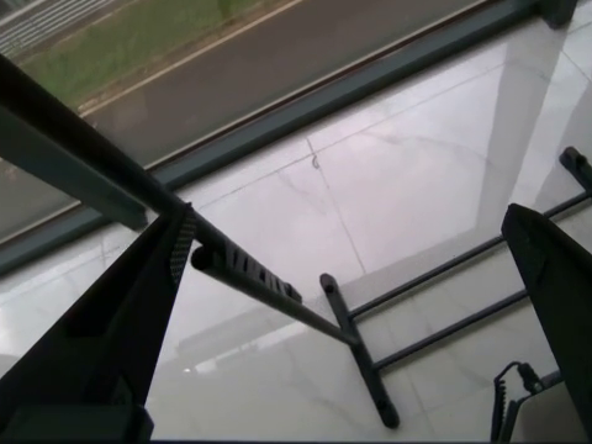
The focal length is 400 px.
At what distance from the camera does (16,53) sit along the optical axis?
787mm

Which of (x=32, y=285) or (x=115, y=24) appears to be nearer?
(x=115, y=24)

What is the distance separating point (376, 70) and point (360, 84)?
0.183 ft

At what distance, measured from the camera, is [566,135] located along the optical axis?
92.5cm

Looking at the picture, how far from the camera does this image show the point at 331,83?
1.09m

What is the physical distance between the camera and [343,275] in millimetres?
981

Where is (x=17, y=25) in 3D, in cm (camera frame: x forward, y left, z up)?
(74.3, 50.6, 35.9)

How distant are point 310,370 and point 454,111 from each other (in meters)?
0.74

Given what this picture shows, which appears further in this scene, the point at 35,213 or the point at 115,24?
the point at 35,213

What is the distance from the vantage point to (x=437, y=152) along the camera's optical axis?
1.00 m

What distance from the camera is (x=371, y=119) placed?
1.08m

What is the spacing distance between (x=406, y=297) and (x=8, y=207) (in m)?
1.09

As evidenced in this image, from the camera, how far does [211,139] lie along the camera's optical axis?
113.6cm

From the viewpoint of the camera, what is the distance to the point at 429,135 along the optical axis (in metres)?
1.02

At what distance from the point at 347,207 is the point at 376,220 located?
83 mm

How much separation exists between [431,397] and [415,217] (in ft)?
1.35

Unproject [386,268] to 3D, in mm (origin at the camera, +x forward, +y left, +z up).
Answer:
(957, -218, -111)

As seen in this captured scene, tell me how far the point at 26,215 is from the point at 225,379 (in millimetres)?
752

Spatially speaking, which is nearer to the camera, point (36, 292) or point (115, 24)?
point (115, 24)

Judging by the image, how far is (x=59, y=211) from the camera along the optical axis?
1.20 meters

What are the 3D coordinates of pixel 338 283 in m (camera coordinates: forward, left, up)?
(0.979, -0.104, -0.149)
